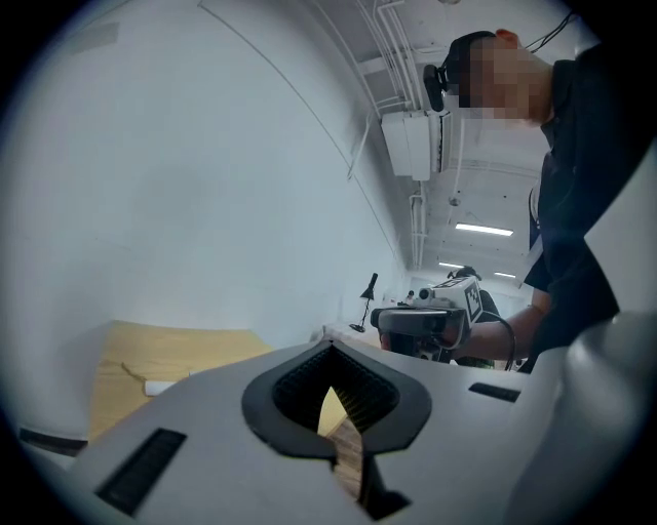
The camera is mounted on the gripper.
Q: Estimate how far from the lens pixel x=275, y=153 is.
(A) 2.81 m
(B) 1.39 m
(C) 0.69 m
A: C
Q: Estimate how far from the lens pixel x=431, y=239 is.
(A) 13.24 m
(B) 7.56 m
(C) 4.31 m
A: C
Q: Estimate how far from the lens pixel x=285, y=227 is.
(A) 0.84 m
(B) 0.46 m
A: A
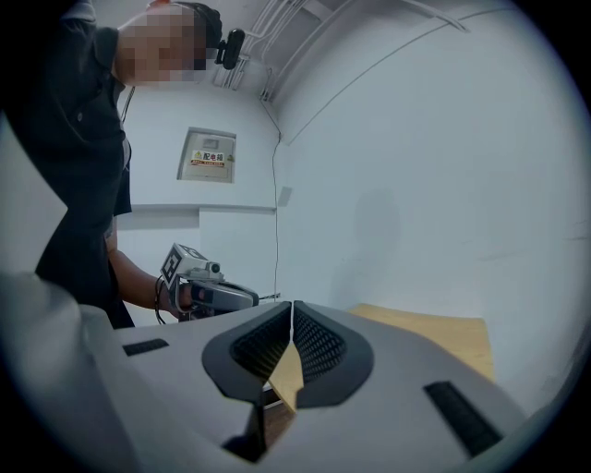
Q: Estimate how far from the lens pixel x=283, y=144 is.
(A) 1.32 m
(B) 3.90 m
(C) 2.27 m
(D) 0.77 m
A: A
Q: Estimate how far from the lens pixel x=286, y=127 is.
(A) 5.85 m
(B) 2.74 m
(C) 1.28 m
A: C
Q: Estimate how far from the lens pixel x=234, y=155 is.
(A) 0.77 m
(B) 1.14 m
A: B
